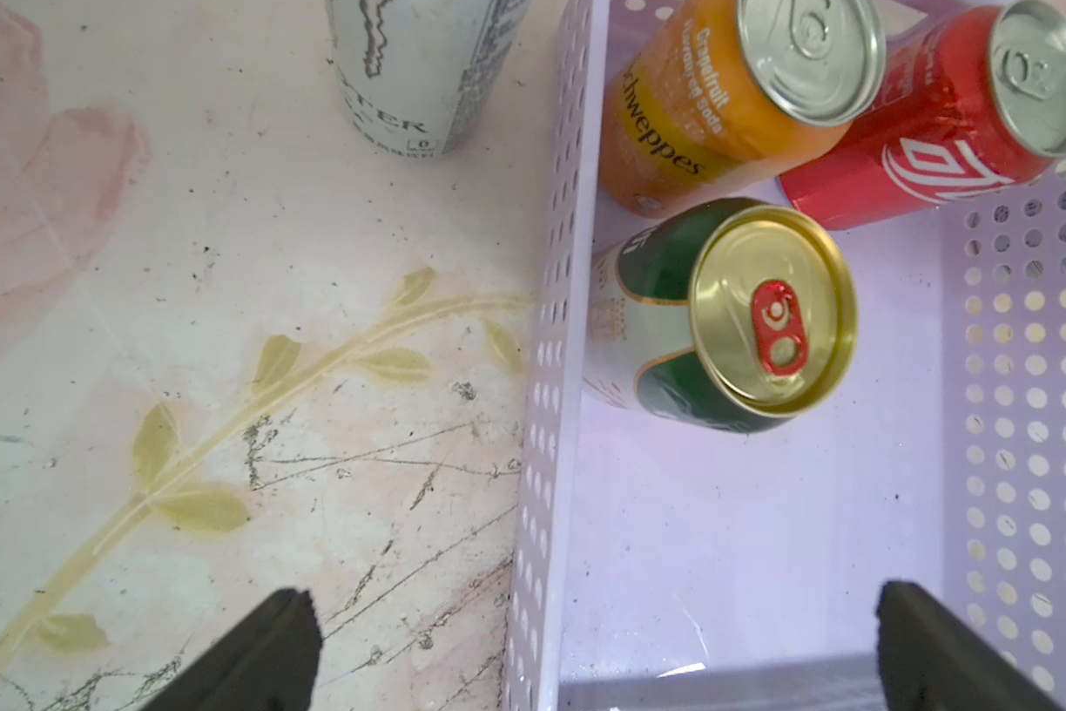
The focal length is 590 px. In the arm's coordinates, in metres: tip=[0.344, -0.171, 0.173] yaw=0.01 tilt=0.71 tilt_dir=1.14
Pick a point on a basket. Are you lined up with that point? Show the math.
Basket: at (707, 553)
Spot straight below the gripper: (464, 483)
Error right in the picture: about 0.112 m
Error up in the picture: about -0.035 m
Picture right, in the arm's axes = (cos(yaw), sin(yaw)) = (cos(0.01), sin(0.01)) = (1.000, 0.010)
Picture up, in the arm's axes = (-sin(yaw), cos(yaw)) = (-0.010, 1.000)
Move = error right * picture right + error up * picture up = 0.112 * (1.000, 0.010) + (-0.035) * (-0.010, 1.000) = (0.112, -0.034) m
Goal = tip + move = (0.344, -0.171) + (0.112, -0.034) = (0.456, -0.205) m
Length of the move = sqrt(0.112^2 + (-0.034)^2) = 0.117 m
Lined up (within 0.02 m)? 0.117 >= 0.02, so no
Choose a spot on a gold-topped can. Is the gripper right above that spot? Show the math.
Gold-topped can: at (725, 295)
Spot straight below the gripper: (464, 483)
Error right in the picture: about 0.052 m
Error up in the picture: about 0.058 m
Picture right, in the arm's axes = (cos(yaw), sin(yaw)) = (cos(0.01), sin(0.01)) = (1.000, 0.010)
Picture up, in the arm's axes = (-sin(yaw), cos(yaw)) = (-0.010, 1.000)
Move = error right * picture right + error up * picture up = 0.052 * (1.000, 0.010) + 0.058 * (-0.010, 1.000) = (0.051, 0.059) m
Goal = tip + move = (0.344, -0.171) + (0.051, 0.059) = (0.395, -0.112) m
Length of the move = sqrt(0.051^2 + 0.059^2) = 0.078 m
Lined up (within 0.02 m)? 0.078 >= 0.02, so no
